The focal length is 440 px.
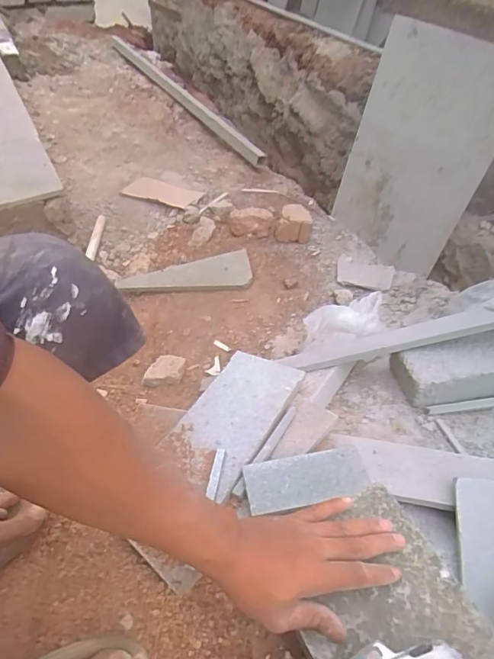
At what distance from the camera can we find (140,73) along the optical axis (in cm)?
212.9

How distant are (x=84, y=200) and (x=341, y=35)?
1.711 metres

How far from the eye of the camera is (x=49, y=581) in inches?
20.27

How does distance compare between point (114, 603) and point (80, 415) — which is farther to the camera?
point (114, 603)

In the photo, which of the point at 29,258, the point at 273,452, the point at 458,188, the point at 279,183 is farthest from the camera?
the point at 458,188

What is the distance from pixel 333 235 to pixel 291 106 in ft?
4.645

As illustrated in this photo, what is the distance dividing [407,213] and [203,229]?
96.9cm

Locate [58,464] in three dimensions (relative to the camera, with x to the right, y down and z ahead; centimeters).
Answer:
(-12.5, 9.0, 28.9)

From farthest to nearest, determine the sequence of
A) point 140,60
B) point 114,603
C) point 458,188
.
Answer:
point 140,60 > point 458,188 > point 114,603

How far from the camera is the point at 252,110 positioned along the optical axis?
2.647m

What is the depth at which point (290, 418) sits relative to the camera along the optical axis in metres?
0.623

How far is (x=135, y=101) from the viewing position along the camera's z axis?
189.8 centimetres

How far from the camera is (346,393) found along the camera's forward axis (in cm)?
70.9

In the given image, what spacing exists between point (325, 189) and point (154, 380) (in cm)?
174.9

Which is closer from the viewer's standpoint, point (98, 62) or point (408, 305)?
point (408, 305)

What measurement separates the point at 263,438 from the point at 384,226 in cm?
141.2

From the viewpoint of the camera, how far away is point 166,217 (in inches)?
45.29

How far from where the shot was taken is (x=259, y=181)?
1.338 metres

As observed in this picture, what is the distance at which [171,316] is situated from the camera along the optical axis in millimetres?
884

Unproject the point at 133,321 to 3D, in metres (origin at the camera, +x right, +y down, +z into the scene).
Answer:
(-0.108, -0.008, 0.411)

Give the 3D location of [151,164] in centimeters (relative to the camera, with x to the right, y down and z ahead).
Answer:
(-31.2, -53.8, 142.0)

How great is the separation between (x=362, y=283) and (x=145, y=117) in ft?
3.936

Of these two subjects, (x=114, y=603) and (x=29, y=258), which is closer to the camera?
(x=29, y=258)
